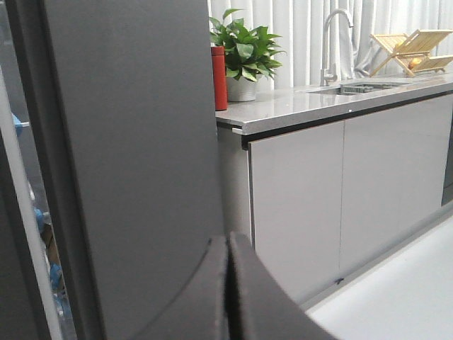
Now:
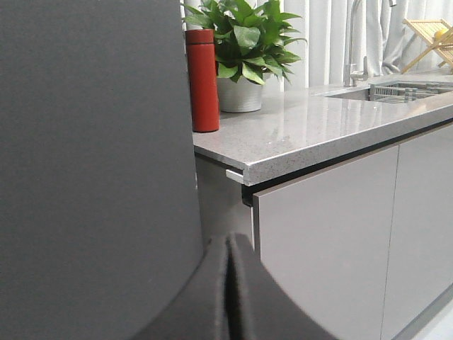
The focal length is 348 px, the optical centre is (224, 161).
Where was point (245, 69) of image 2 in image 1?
[243, 71]
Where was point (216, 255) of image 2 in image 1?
on the gripper
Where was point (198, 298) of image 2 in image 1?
on the gripper
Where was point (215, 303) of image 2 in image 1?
on the gripper
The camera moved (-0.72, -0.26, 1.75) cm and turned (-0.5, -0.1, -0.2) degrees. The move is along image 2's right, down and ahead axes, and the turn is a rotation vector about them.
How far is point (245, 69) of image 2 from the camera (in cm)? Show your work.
Match in image 1: (243, 71)
Lens distortion: small
Without the rotation = (243, 71) rotated by (0.5, 0.1, 0.2) degrees = (244, 68)
Parallax in x = 244 - 245 = -1 px, too small to triangulate
Depth by eye: about 102.0 cm
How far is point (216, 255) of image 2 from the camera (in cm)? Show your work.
Match in image 1: it moves with the camera, so can't triangulate
Depth by eye: about 9.5 cm
